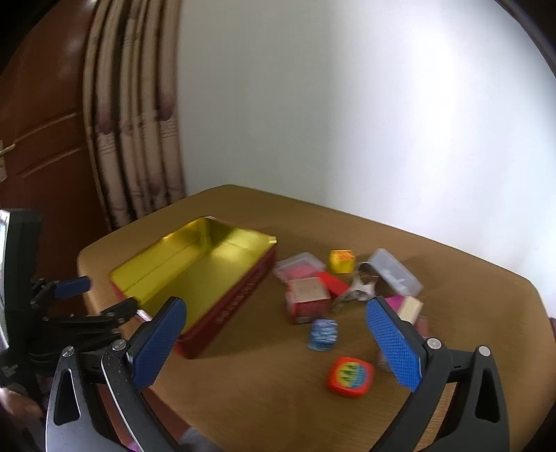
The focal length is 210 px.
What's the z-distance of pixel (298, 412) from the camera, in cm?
16.8
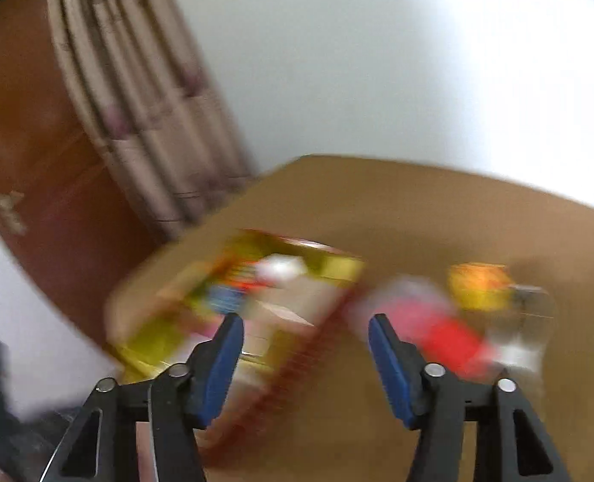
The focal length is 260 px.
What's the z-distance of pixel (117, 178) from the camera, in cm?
67.6
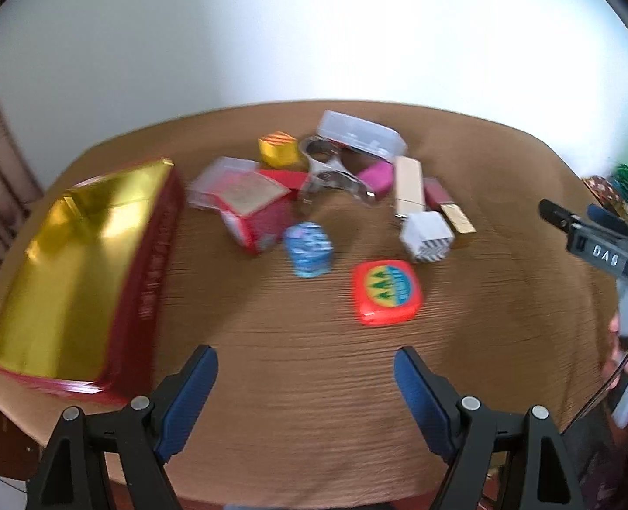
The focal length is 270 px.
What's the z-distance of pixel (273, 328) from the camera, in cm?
17.8
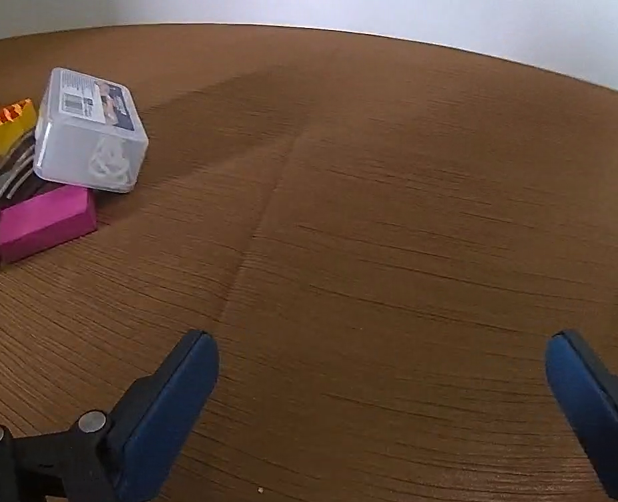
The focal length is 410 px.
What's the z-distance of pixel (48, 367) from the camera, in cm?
18.0
